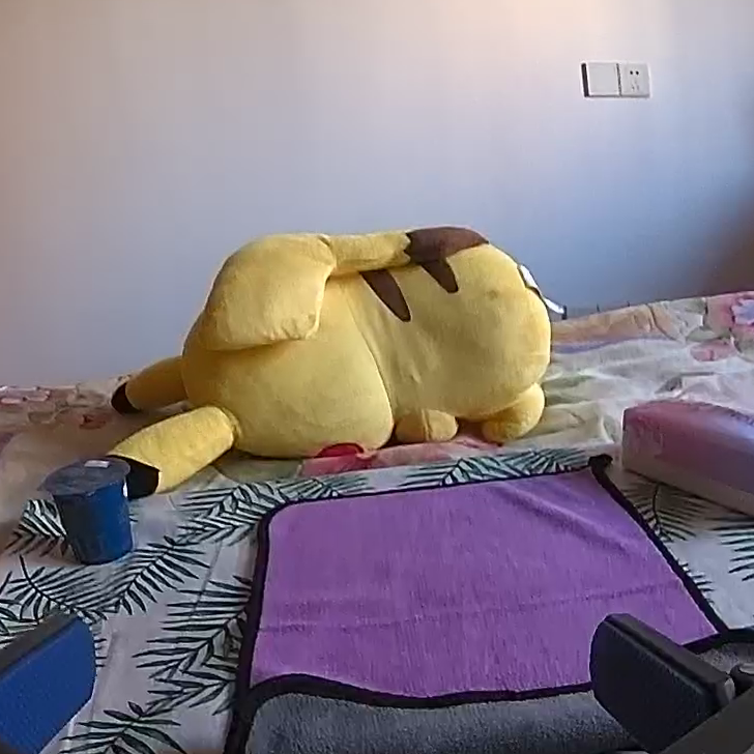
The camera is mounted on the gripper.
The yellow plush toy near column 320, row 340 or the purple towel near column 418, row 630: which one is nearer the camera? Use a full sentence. The nearer to the camera, of the yellow plush toy near column 320, row 340 and the purple towel near column 418, row 630, is the purple towel.
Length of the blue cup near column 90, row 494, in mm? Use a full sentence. The overall length of the blue cup near column 90, row 494 works out to 79 mm.
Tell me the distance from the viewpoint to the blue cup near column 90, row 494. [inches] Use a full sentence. The blue cup near column 90, row 494 sits 21.2 in from the camera.
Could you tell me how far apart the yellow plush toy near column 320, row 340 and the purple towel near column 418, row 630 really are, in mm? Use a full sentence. Between the yellow plush toy near column 320, row 340 and the purple towel near column 418, row 630, the distance is 359 mm.
